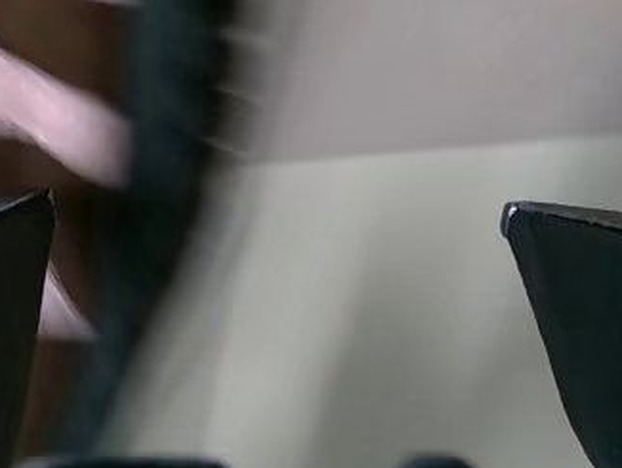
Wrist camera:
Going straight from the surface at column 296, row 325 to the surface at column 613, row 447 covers nine inches.
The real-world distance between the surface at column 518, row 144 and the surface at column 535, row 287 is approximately eight inches.
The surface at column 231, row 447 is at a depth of twelve inches.
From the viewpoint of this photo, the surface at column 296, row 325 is thirteen inches away.
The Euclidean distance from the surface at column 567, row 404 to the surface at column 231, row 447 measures nine inches.
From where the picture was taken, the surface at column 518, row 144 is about twelve inches away.
